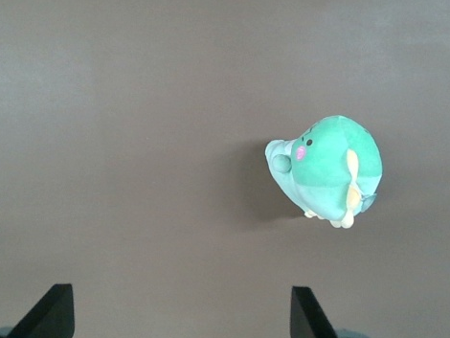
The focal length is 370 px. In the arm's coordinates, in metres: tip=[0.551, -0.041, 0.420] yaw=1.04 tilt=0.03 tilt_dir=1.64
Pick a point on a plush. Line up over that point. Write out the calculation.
Plush: pixel (327, 170)
Going straight down, the gripper lands at: (193, 172)
Offset right in the image ≈ 0.152 m
Offset up in the image ≈ 0.022 m
Image right, in the arm's axes = (cos(yaw), sin(yaw)) = (cos(1.04), sin(1.04)) = (0.506, 0.862)
Image up, in the arm's axes = (-sin(yaw), cos(yaw)) = (-0.862, 0.506)
Move = offset right × image right + offset up × image up = 0.152 × (0.506, 0.862) + 0.022 × (-0.862, 0.506) = (0.058, 0.142) m
Target = tip + move = (0.551, -0.041) + (0.058, 0.142) = (0.609, 0.101) m
Length of the move = √(0.058² + 0.142²) = 0.153 m
Lined up before the move (within 0.02 m)? 0.153 ≥ 0.02, so no
